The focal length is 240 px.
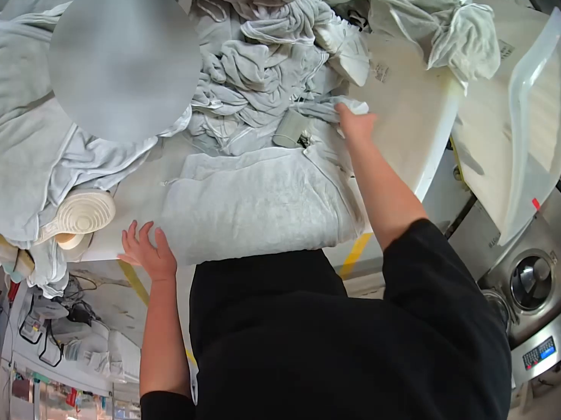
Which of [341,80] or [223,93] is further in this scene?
[341,80]

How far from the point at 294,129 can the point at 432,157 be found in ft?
1.286

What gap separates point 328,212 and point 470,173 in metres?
1.277

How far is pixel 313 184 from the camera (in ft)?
1.801

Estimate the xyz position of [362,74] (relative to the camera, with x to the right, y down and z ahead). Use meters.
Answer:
(0.219, -0.360, 0.520)

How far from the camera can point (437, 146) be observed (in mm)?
407

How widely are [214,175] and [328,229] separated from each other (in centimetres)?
29.9

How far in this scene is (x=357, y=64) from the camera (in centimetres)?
49.7

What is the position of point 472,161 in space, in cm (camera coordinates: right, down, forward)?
(109.7, -28.6, 98.5)

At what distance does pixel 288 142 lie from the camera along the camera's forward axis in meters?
0.685

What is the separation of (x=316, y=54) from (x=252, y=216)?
0.412m

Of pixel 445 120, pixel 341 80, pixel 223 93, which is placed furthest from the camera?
pixel 341 80

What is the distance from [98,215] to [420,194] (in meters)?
0.725

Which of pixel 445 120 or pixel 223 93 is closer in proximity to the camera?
pixel 445 120

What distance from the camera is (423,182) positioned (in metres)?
0.469

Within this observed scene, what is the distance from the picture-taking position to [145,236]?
44.3cm

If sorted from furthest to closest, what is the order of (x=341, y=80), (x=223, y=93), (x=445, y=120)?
(x=341, y=80) > (x=223, y=93) > (x=445, y=120)

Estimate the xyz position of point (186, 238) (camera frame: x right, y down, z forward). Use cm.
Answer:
(-19.3, 5.7, 45.3)

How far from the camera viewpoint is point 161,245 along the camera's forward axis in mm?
440

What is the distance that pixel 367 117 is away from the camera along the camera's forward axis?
1.733 ft

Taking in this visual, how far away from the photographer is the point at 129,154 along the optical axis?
1.201ft

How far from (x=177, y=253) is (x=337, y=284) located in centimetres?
37.5
